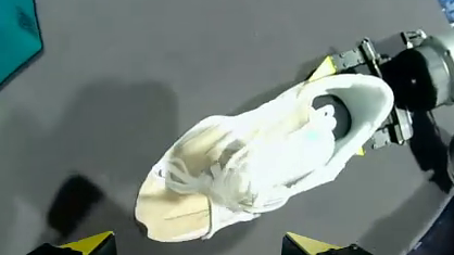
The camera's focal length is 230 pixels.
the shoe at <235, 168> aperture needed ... 0.089 meters
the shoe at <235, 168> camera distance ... 0.180 meters
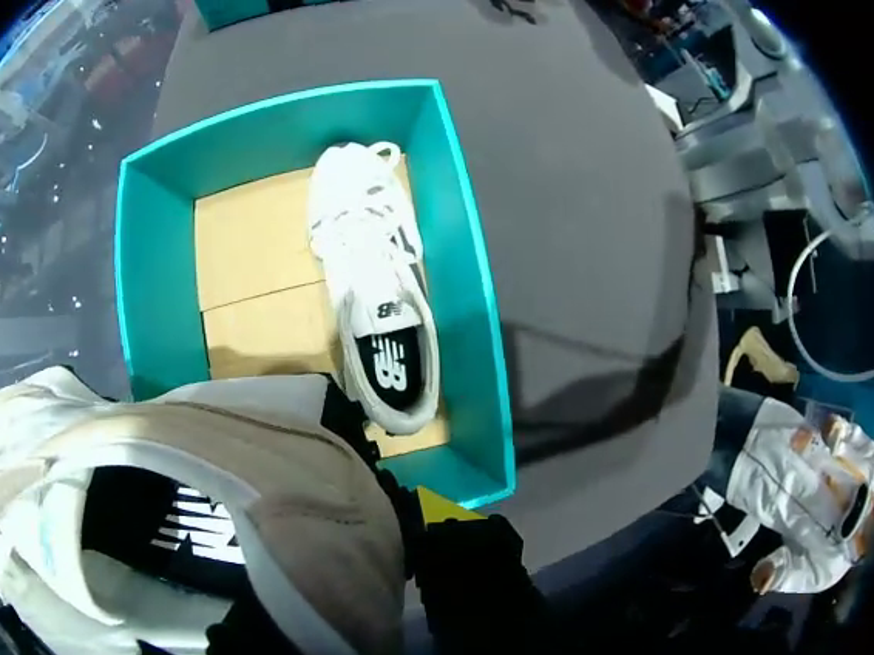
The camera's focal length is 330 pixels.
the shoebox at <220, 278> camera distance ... 0.322 meters
